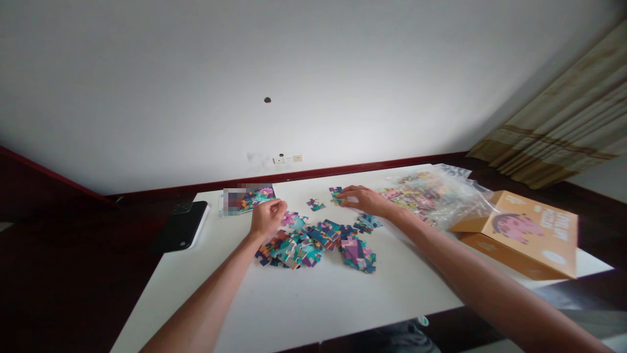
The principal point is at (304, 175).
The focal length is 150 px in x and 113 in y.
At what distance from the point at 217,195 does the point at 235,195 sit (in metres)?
0.106

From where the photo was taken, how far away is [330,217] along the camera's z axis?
0.417 m

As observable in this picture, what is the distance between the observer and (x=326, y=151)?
4.802ft

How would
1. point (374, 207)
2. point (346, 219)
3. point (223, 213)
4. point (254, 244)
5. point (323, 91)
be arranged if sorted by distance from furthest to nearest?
point (323, 91) > point (223, 213) > point (346, 219) > point (374, 207) > point (254, 244)

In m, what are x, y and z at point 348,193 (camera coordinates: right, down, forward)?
(0.123, 0.067, 0.428)

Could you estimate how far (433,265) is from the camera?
0.297m

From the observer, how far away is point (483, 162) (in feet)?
5.699

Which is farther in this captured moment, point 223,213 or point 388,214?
point 223,213

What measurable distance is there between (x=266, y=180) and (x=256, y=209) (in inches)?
44.95

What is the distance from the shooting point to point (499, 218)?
328 mm

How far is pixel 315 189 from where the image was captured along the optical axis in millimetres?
519

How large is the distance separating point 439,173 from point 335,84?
46.45 inches

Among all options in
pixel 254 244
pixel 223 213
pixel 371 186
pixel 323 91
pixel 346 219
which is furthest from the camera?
pixel 323 91

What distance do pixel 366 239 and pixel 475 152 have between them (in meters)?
2.317

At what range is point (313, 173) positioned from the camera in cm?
152.2

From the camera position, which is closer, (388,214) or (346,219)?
(388,214)

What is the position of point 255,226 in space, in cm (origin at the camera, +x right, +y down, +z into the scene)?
(-11.5, 15.5, 35.0)

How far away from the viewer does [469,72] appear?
1148mm

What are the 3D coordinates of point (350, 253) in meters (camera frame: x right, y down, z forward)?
(0.094, 0.216, 0.319)

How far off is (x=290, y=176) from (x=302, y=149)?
0.354m

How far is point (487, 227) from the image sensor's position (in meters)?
0.315

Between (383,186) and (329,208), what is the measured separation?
0.209 m

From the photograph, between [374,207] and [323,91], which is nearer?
[374,207]
